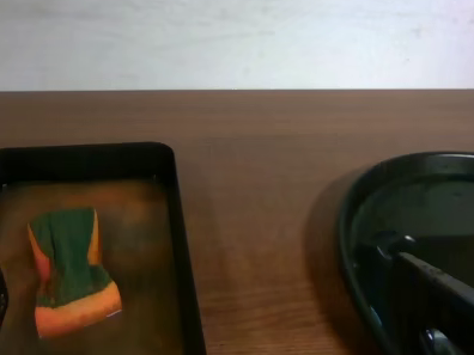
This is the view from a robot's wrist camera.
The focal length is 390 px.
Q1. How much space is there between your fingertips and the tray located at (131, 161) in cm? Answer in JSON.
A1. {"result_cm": 31.0}

